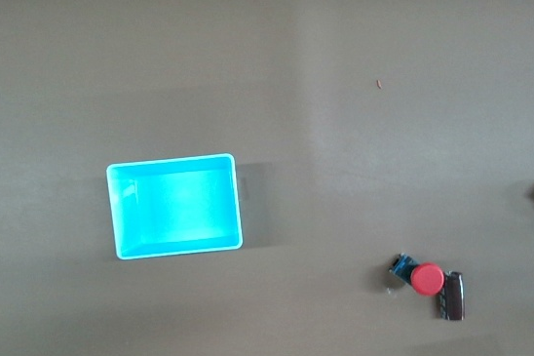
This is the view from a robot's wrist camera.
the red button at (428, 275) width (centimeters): 4
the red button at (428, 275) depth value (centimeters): 44
